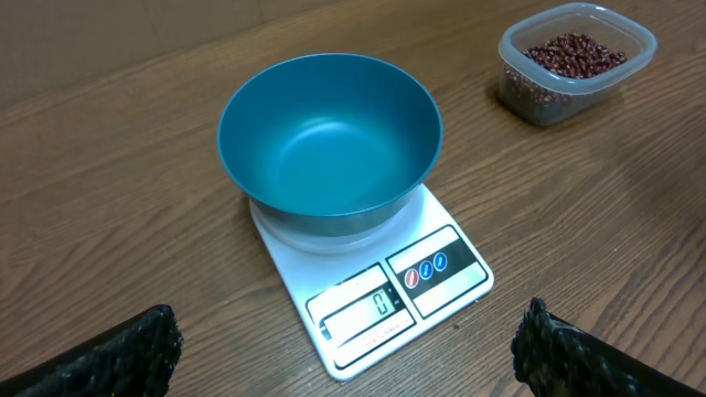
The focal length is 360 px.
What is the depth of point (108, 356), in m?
0.070
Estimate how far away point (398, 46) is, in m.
0.502
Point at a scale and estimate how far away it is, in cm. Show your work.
Pixel: (378, 281)
Endpoints: (290, 295), (450, 215)
Size in the image = √((450 − 290)² + (295 − 215)²) = 179 px
True size ≈ 15.2 cm
Depth = focal length × true size / size in the image = 360 × 15.2 / 179 = 30.6 cm
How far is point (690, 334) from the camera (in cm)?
28.3
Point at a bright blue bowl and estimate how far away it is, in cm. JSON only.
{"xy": [332, 127], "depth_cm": 34.8}
